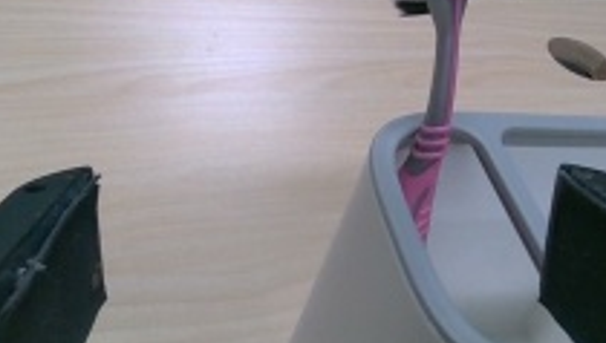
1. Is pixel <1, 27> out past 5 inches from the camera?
yes
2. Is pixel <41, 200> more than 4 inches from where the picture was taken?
no
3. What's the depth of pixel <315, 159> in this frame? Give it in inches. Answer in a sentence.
The camera is 12.3 inches from pixel <315, 159>.
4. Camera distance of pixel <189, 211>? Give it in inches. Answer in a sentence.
The depth is 10.6 inches.
